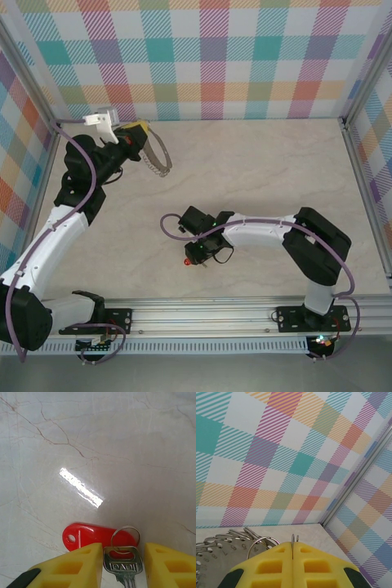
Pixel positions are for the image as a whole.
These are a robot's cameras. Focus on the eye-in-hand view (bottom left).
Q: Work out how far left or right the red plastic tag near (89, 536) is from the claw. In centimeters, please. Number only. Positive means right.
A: -2.0
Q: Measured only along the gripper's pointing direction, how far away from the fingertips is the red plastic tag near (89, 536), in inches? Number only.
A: 0.3
